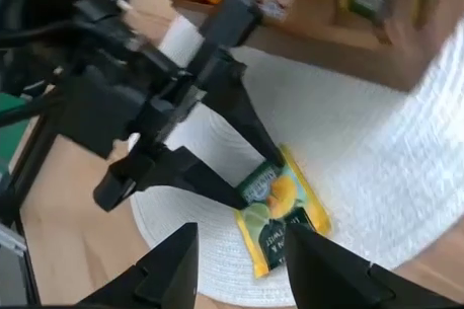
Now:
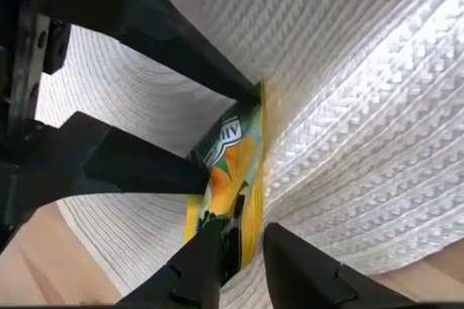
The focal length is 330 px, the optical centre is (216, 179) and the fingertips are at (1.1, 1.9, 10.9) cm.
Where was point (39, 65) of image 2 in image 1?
[180, 118]
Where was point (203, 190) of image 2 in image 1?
[243, 207]
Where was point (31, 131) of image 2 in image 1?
[161, 147]
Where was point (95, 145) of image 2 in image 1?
[191, 164]
